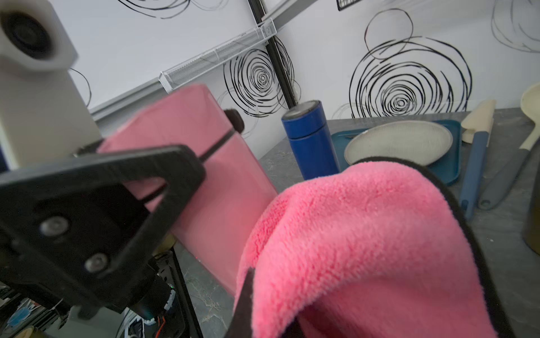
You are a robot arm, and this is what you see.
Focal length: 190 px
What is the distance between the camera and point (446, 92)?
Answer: 498 mm.
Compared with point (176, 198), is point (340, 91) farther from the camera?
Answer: Yes.
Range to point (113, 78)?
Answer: 541 mm.
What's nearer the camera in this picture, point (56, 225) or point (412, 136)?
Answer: Point (56, 225).
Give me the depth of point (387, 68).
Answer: 569 mm.
